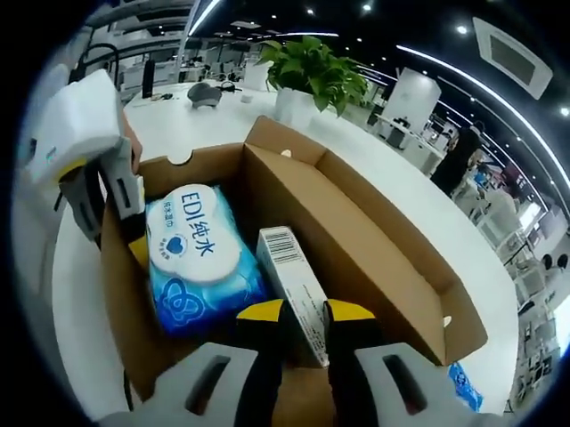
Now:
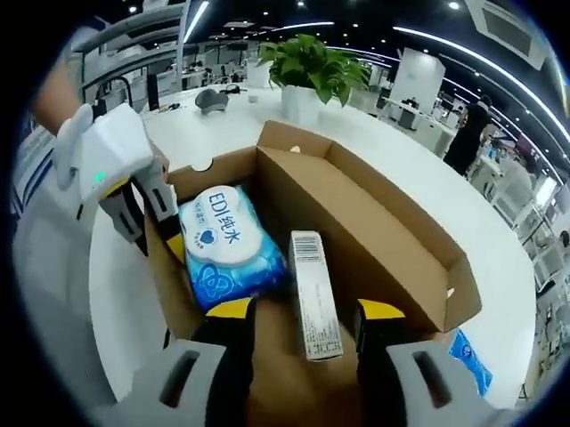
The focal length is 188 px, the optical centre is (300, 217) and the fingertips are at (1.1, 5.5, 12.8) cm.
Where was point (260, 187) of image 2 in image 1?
[242, 191]
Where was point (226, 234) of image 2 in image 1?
[198, 244]
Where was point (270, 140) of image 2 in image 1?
[259, 139]
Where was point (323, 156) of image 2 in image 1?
[315, 164]
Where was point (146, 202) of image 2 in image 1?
[109, 194]
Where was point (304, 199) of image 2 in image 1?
[291, 206]
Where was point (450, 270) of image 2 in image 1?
[443, 296]
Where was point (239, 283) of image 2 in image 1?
[211, 306]
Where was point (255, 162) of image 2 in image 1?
[240, 161]
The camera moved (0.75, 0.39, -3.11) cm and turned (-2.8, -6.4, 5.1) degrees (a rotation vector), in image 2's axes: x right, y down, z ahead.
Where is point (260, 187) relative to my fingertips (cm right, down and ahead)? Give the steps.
Same point in image 1: (242, 191)
Lens distortion: small
Without the rotation = (242, 191) rotated by (2.8, 6.4, -5.1) degrees = (262, 187)
Shift in x = 262 - 260 = 2 px, too small to triangulate
Estimated depth ≈ 24.8 cm
Right of the camera = (x - centre x) · depth / focal length = (260 - 300) · 24.8 / 188 = -5.3 cm
Down from the camera = (y - centre y) · depth / focal length = (187 - 217) · 24.8 / 188 = -4.0 cm
Offset = (right, down, depth) - fingertips = (-5.3, -4.0, 24.8) - (1.1, 5.5, 12.8) = (-6.4, -9.5, 12.0) cm
Would closing now pinch that exact spot? no
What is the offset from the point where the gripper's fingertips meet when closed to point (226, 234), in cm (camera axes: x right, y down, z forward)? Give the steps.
Same point in image 1: (198, 244)
Lens distortion: too large to triangulate
Estimated depth ≈ 16.6 cm
Right of the camera ≈ -6.9 cm
Down from the camera ≈ 1.6 cm
Offset = (right, down, depth) - fingertips = (-6.9, 1.6, 16.6) - (1.1, 5.5, 12.8) = (-8.0, -3.9, 3.8) cm
Would closing now pinch that exact spot? no
